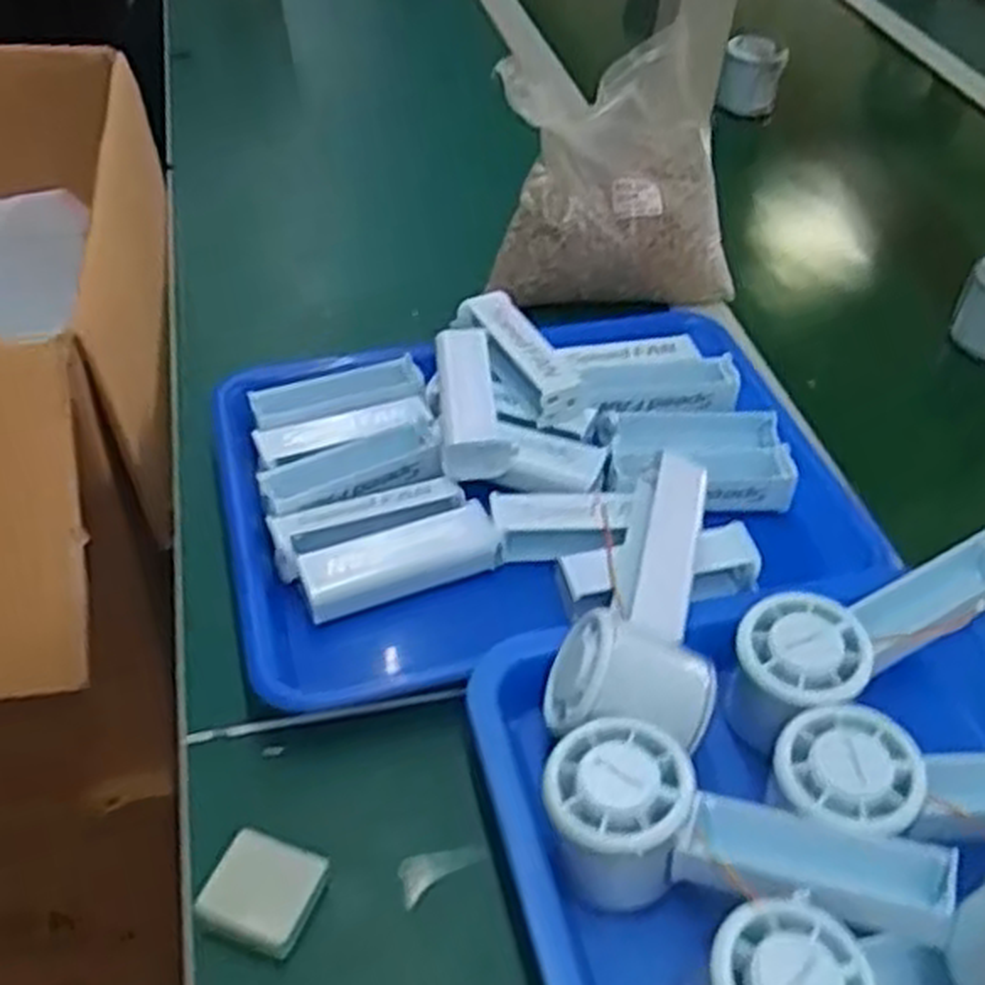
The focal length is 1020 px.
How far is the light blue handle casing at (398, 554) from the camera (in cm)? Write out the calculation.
Opposite edges: (303, 593), (494, 530)
Physical span ≈ 10.4 cm
Apparent span = sqrt((494 - 303)^2 + (593 - 530)^2) = 201 px
Distance = focal length * physical span / apparent span = 1020 * 10.4 / 201 = 52.8 cm
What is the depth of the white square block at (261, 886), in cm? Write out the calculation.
Opposite edges: (280, 839), (235, 943)
Physical span ≈ 4.6 cm
Apparent span = sqrt((280 - 235)^2 + (943 - 839)^2) = 113 px
Distance = focal length * physical span / apparent span = 1020 * 4.6 / 113 = 41.5 cm
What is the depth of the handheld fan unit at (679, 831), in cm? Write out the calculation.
Opposite edges: (546, 810), (958, 854)
Physical span ≈ 16.2 cm
Apparent span = sqrt((958 - 546)^2 + (854 - 810)^2) = 414 px
Distance = focal length * physical span / apparent span = 1020 * 16.2 / 414 = 39.9 cm
